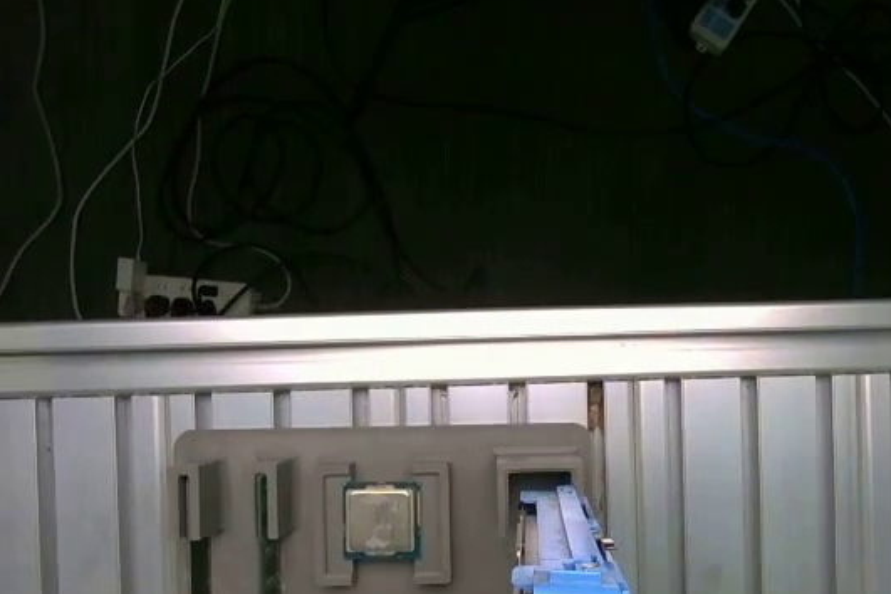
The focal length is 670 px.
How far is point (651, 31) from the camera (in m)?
1.162
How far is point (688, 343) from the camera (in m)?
0.341
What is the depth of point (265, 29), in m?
1.156
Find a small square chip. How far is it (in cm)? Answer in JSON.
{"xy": [383, 517], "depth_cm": 31.5}
